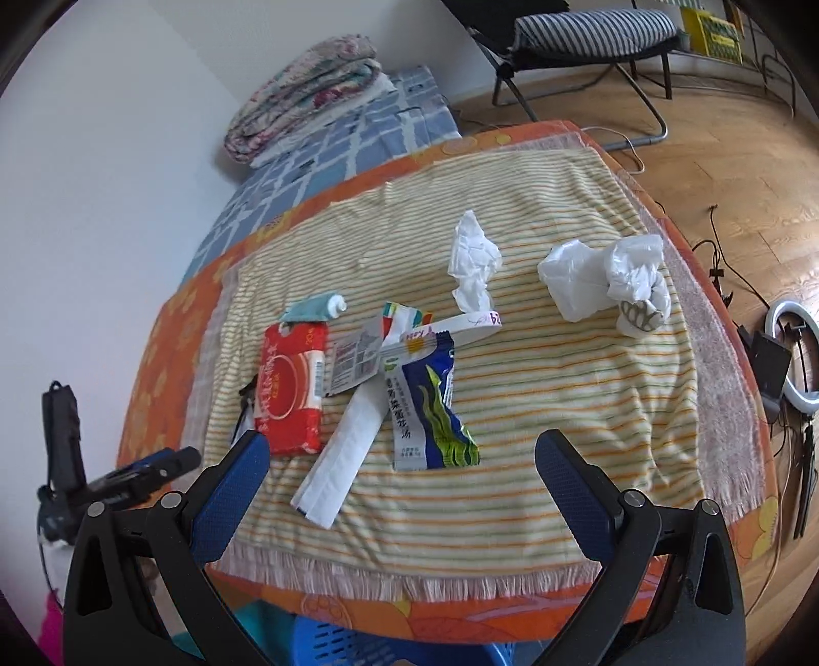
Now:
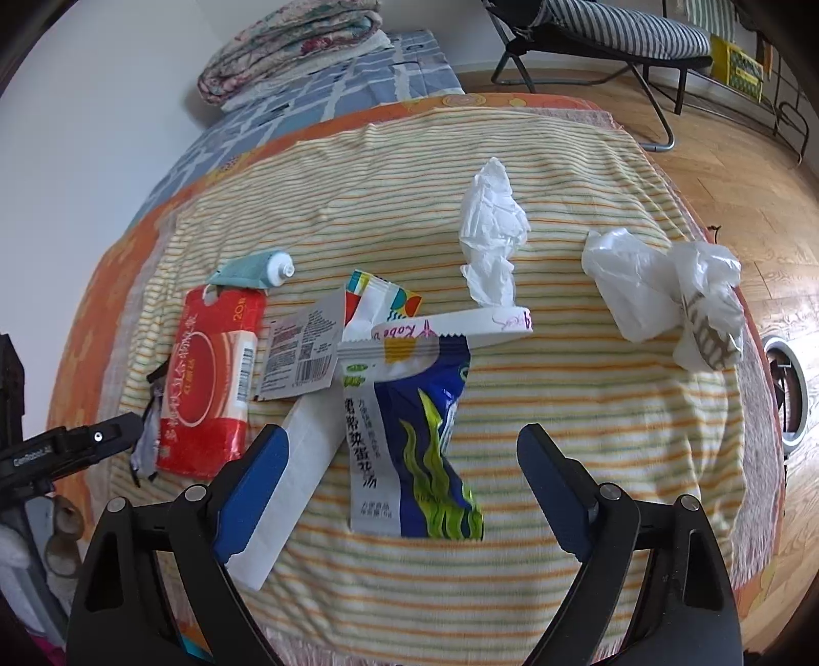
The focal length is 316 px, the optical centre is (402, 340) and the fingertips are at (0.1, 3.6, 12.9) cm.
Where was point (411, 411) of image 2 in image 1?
[423, 379]
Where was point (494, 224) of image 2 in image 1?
[469, 259]
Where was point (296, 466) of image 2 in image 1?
[357, 430]
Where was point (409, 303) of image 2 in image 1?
[424, 318]
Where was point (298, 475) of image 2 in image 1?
[359, 436]
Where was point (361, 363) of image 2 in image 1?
[394, 357]
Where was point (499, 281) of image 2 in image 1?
[477, 296]
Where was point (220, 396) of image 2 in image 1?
[302, 395]
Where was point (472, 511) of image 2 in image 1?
[471, 445]
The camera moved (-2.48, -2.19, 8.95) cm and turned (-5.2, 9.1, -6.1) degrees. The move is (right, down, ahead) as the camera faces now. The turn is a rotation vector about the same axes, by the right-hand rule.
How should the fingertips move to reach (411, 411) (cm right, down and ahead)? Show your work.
Match in image 1: (423, 379)
Lens distortion: small
Corrected for the turn = (423, 379) rotated by (5.2, -9.1, 6.1) degrees = (370, 350)
Shift in y = 350 − 411 = -61 px
Pixels from centre = 350 − 340 = 10 px
Depth = (focal length × move down − pixels from centre × move ahead) / shift = (316 × (-2.19) − 10 × 8.95) / (-61) = (-692.04 − 89.5) / (-61) = -781.54 / (-61) = 12.8 cm
Right of the camera = (x − centre x) × depth / focal length = (411 − 402) × 12.8 / 316 = 0.4 cm
Down from the camera = (y − centre y) × depth / focal length = (411 − 340) × 12.8 / 316 = 2.9 cm
From the fingertips = (right, down, depth) − fingertips = (0.4, 2.9, 12.8) − (0.1, 3.6, 12.9) = (0.3, -0.7, -0.1) cm
Is that point where the fingertips would close? yes
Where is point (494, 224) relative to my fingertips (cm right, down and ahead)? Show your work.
Match in image 1: (469, 259)
Lens distortion: small
Corrected for the turn = (469, 259) rotated by (5.2, -9.1, 6.1) degrees = (429, 235)
Shift in x = 429 − 494 = -65 px
Pixels from centre = 429 − 402 = 27 px
Depth = (focal length × move right − pixels from centre × move ahead) / shift = (316 × (-2.48) − 27 × 8.95) / (-65) = (-783.68 − 241.65) / (-65) = -1025.33 / (-65) = 15.8 cm
Right of the camera ≈ 5.0 cm
Down from the camera ≈ -6.3 cm
From the fingertips = (right, down, depth) − fingertips = (5.0, -6.3, 15.8) − (0.1, 3.6, 12.9) = (4.9, -9.9, 2.9) cm
Is that point where the fingertips would close? no
